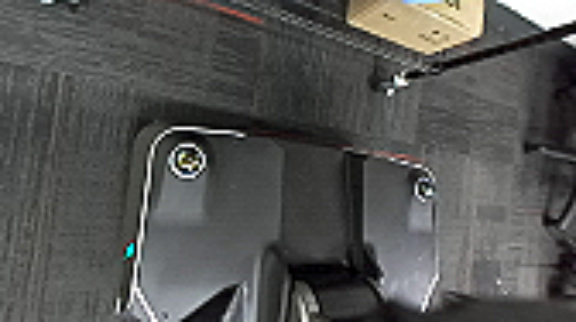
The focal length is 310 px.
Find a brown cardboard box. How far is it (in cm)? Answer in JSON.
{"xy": [416, 18], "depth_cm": 65.1}
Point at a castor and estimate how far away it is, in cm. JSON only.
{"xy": [389, 80], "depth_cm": 95.4}
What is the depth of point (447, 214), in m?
1.201
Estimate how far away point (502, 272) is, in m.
1.387
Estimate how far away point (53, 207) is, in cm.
62.1
